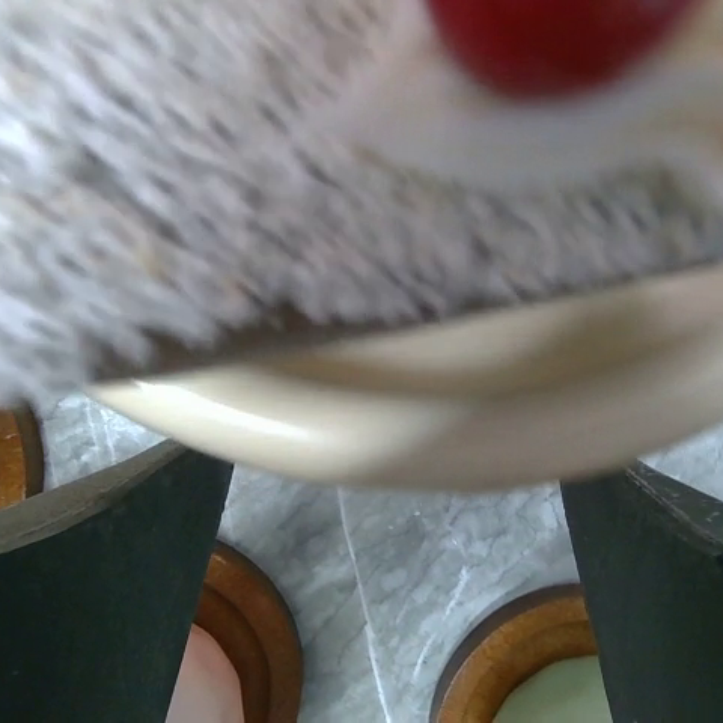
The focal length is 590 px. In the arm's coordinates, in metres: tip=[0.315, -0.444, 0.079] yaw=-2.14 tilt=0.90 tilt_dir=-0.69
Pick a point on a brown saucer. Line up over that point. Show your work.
Brown saucer: at (538, 631)
Going straight down, the gripper lands at: (376, 415)
Gap right in the image ≈ 0.058 m
Gap up in the image ≈ -0.077 m
Image right, in the arm's axes = (cos(yaw), sin(yaw)) = (cos(-2.14), sin(-2.14)) = (-0.539, -0.842)
Image up, in the arm's axes = (-sin(yaw), cos(yaw)) = (0.842, -0.539)
Move = gap right × image right + gap up × image up = 0.058 × (-0.539, -0.842) + (-0.077) × (0.842, -0.539) = (-0.096, -0.007) m
Target = tip + move = (0.315, -0.444) + (-0.096, -0.007) = (0.219, -0.451) m
Distance to move = √((-0.096)² + (-0.007)²) = 0.096 m
Lined up already (within 0.02 m)? 0.096 ≥ 0.02, so no
